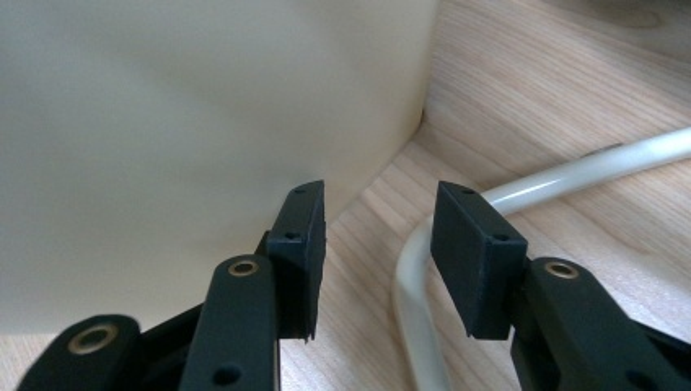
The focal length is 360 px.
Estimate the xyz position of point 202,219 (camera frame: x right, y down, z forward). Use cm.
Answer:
(-3.7, 0.6, 9.2)

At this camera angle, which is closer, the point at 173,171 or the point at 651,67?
the point at 173,171

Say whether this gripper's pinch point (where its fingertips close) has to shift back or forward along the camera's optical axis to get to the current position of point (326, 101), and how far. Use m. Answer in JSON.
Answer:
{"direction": "back", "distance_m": 0.020}

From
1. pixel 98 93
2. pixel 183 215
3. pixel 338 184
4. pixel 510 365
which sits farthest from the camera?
pixel 338 184

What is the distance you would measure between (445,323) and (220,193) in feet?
0.27

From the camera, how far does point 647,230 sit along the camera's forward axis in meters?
0.12

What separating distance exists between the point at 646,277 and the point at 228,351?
0.13m

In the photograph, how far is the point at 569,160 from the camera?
13.4 centimetres

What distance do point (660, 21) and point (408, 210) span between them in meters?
0.14

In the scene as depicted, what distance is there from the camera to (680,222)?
119mm

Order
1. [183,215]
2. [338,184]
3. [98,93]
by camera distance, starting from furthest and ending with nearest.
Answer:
1. [338,184]
2. [183,215]
3. [98,93]

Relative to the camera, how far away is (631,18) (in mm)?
155

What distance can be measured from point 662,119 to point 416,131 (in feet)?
0.30

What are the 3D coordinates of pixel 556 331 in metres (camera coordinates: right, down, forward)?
(0.034, 0.022, 0.056)

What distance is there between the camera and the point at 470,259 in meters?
0.08

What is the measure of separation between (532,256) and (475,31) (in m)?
0.11

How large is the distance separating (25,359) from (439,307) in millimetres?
152

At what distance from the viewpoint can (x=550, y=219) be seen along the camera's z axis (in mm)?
126

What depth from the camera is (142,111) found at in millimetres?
67

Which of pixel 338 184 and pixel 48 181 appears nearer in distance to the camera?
pixel 48 181

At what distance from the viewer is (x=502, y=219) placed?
78 mm

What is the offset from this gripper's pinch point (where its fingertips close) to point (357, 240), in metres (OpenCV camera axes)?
(-0.004, 0.011, 0.021)

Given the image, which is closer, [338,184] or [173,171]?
[173,171]

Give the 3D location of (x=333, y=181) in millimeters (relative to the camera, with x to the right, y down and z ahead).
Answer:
(-4, -5, 133)

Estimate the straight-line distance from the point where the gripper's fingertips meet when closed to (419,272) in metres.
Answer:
0.03

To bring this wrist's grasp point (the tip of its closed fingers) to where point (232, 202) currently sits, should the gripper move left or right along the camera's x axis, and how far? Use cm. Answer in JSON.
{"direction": "left", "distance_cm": 3.9}

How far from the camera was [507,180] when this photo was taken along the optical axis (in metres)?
0.14
